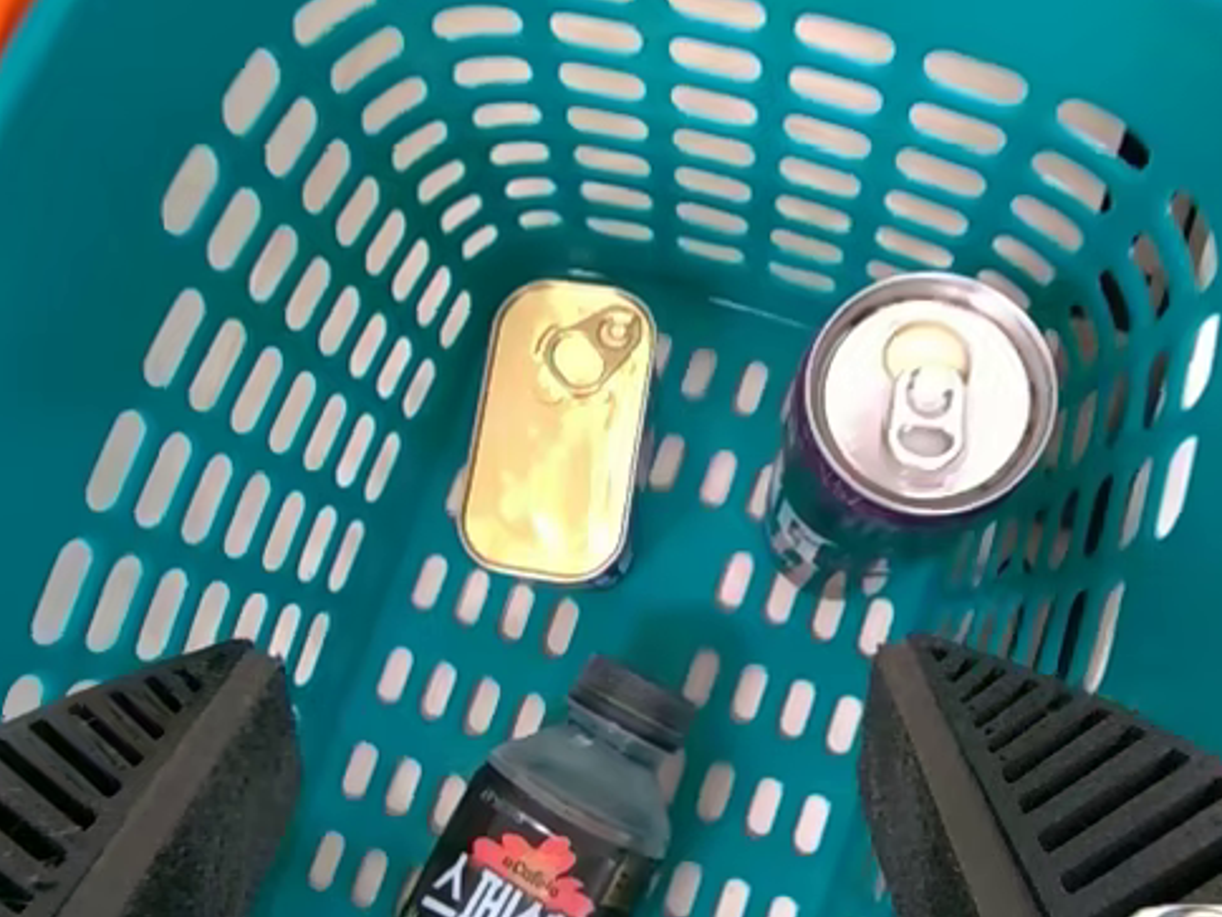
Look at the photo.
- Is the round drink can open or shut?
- Shut
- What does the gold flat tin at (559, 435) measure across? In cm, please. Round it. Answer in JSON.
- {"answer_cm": 6}
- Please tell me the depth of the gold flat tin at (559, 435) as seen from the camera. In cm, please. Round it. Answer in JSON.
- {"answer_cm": 33}
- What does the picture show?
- A teal plastic basket holding a gold-topped rectangular tin, a round drink can and a dark bottle, with black gripper fingers at the lower edges.
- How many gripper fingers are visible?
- Two
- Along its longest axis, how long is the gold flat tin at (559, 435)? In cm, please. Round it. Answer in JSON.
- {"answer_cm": 10}
